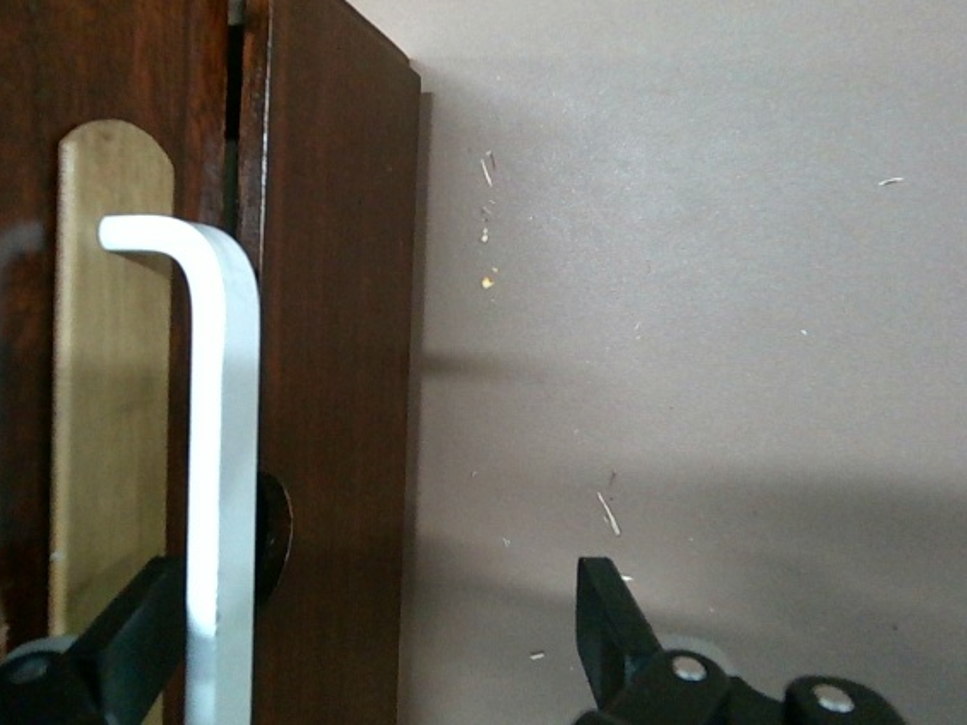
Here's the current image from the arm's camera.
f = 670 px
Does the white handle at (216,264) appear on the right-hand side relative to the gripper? no
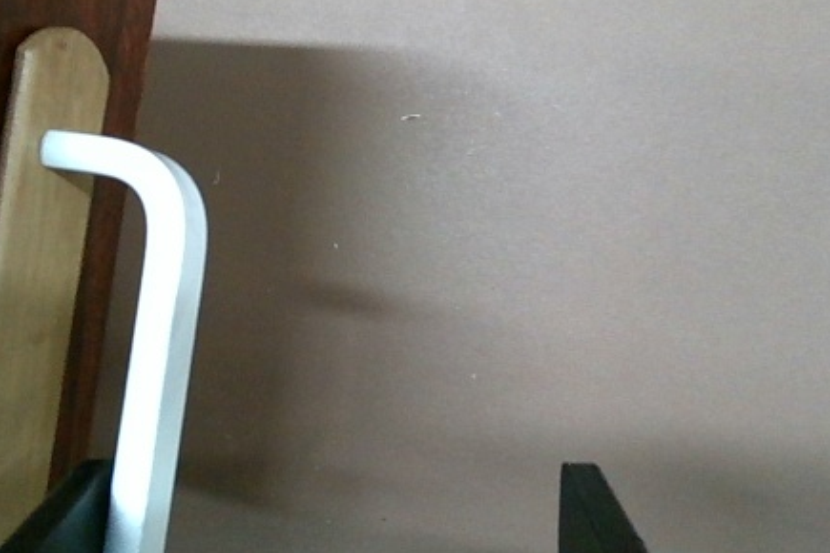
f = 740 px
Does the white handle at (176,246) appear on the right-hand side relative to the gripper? no
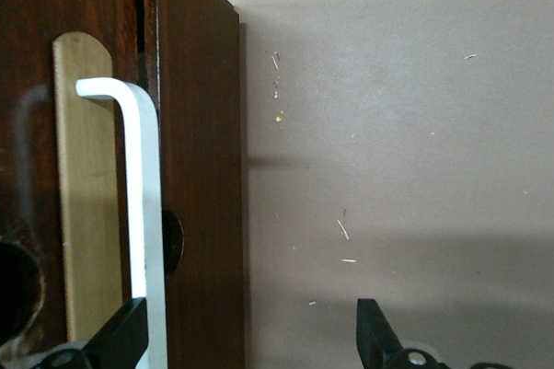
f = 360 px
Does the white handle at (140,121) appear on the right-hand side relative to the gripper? no
